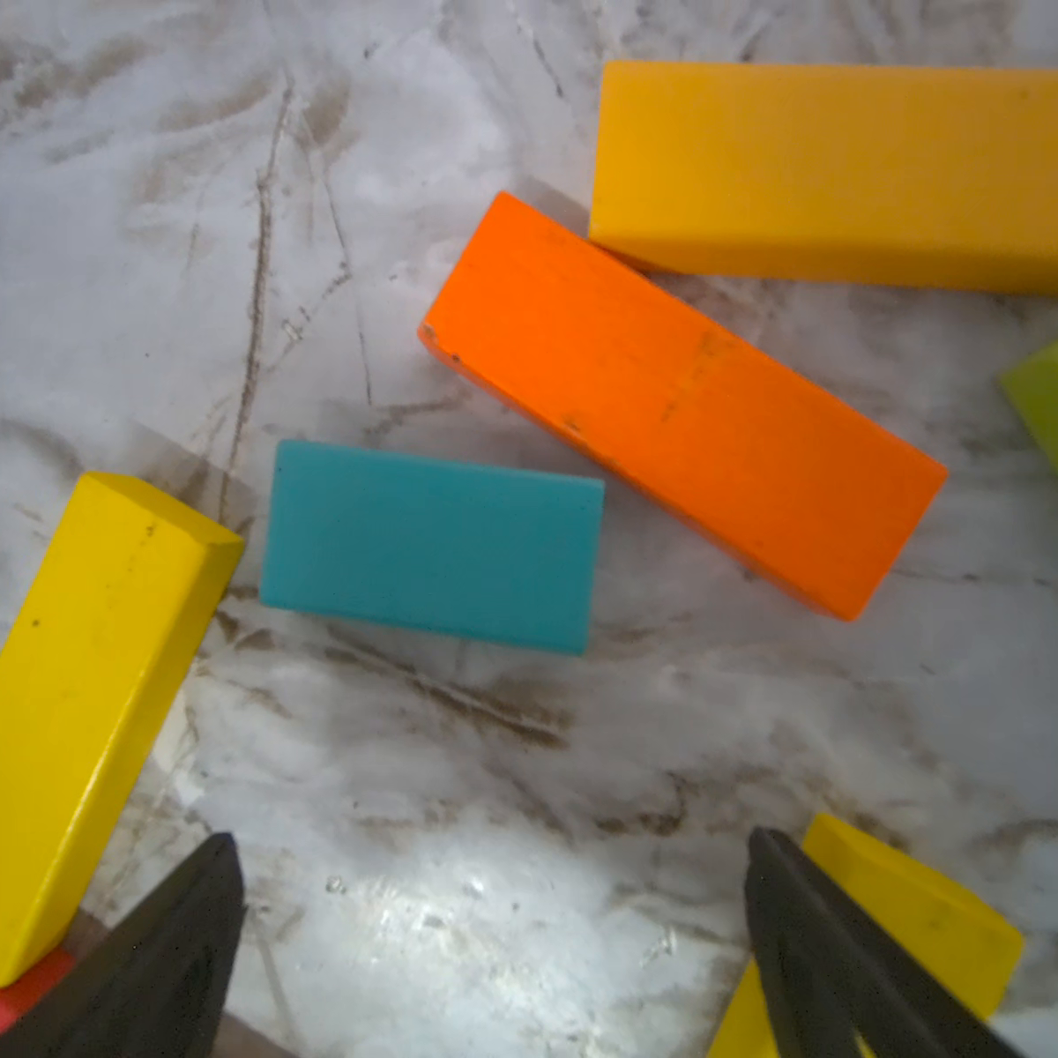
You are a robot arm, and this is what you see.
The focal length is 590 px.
Compute the depth of the orange bar at (681, 404) in camera coordinates. Use cm.
10.2 centimetres.
If I'm looking through this camera, how far away is the loose yellow bar at (925, 915) in cm?
9.4 centimetres.
What's your best estimate of how long the teal block is in cm?
5.9 centimetres.
distance from camera to the teal block in cm?
10.5 centimetres.
What is the direct line distance between the teal block at (432, 544) and the loose yellow bar at (925, 915) in cm?
9.7 centimetres.
